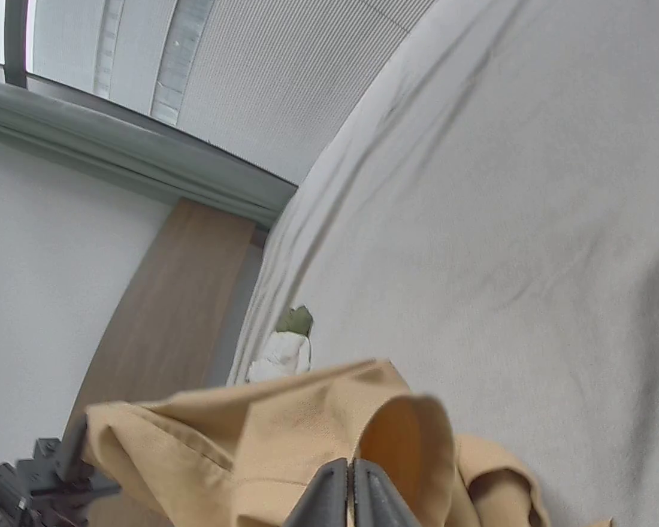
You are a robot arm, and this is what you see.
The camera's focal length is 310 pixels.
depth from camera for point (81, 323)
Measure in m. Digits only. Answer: 0.947
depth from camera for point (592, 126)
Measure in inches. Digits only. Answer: 6.8
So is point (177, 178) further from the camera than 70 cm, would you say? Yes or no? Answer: Yes
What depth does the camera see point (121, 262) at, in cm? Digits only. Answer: 117.2
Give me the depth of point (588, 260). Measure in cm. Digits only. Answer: 14.7
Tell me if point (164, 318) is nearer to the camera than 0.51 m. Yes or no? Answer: No
